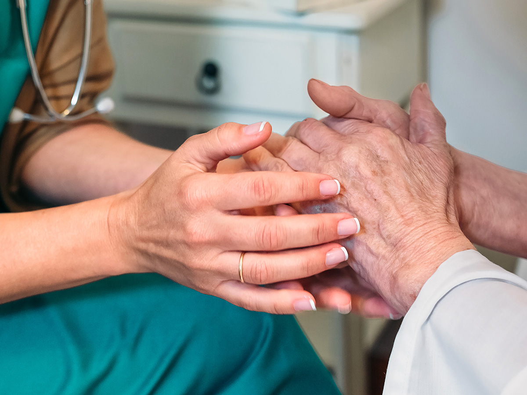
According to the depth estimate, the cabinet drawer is 1105 mm from the camera.
